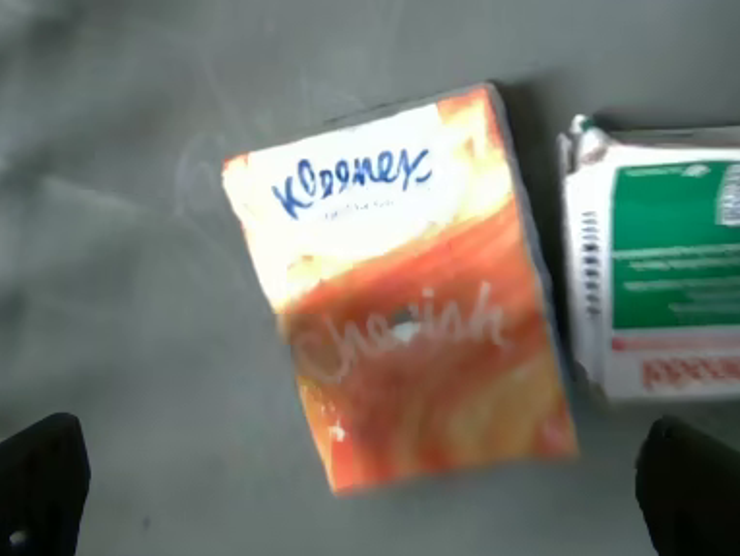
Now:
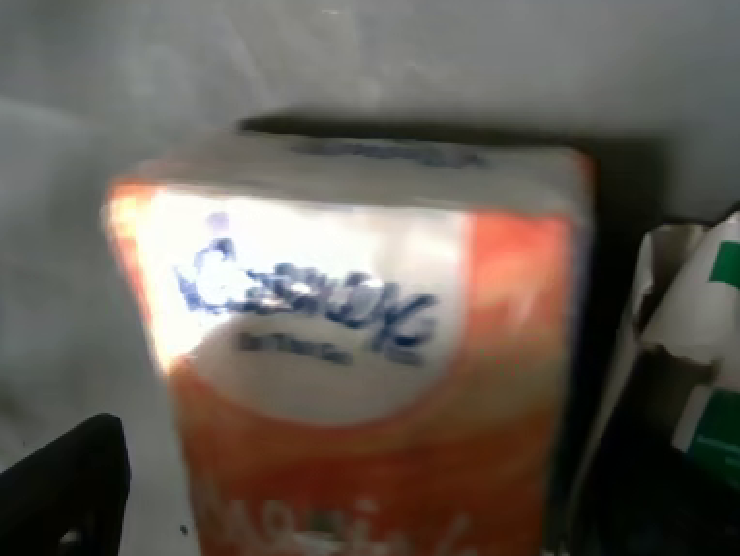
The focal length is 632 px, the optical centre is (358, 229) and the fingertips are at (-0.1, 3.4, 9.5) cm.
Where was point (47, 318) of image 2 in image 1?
[63, 348]
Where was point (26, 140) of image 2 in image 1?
[81, 214]
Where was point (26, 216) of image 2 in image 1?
[68, 268]
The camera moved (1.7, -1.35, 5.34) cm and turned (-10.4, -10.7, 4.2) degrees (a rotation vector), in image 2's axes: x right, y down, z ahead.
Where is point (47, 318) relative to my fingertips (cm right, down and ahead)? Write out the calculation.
Same point in image 1: (63, 348)
Lens distortion: small
Without the rotation = (63, 348) rotated by (10.4, 10.7, -4.2) degrees = (205, 243)
Shift in x = 205 - 47 = 158 px
Pixels from centre = 205 - 358 = -153 px
Depth = (focal length * move right - pixels from centre * move ahead) / shift = (632 * 1.7 - (-153) * 5.34) / 158 = (1074.4 - (-817.02)) / 158 = 1891.42 / 158 = 12.0 cm
Right of the camera = (x - centre x) * depth / focal length = (47 - 358) * 12.0 / 632 = -5.9 cm
Down from the camera = (y - centre y) * depth / focal length = (318 - 229) * 12.0 / 632 = 1.7 cm
From the fingertips = (right, down, depth) - fingertips = (-5.9, 1.7, 12.0) - (-0.1, 3.4, 9.5) = (-5.8, -1.7, 2.5) cm
Between the fingers? no
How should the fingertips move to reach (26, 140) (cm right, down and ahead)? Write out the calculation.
Same point in image 1: (81, 214)
Lens distortion: small
Without the rotation = (81, 214) rotated by (10.4, 10.7, -4.2) degrees = (205, 117)
Shift in x = 205 - 26 = 179 px
Pixels from centre = 205 - 358 = -153 px
Depth = (focal length * move right - pixels from centre * move ahead) / shift = (632 * 1.7 - (-153) * 5.34) / 179 = (1074.4 - (-817.02)) / 179 = 1891.42 / 179 = 10.6 cm
Right of the camera = (x - centre x) * depth / focal length = (26 - 358) * 10.6 / 632 = -5.6 cm
Down from the camera = (y - centre y) * depth / focal length = (140 - 229) * 10.6 / 632 = -1.5 cm
From the fingertips = (right, down, depth) - fingertips = (-5.6, -1.5, 10.6) - (-0.1, 3.4, 9.5) = (-5.5, -4.9, 1.1) cm
Between the fingers? no
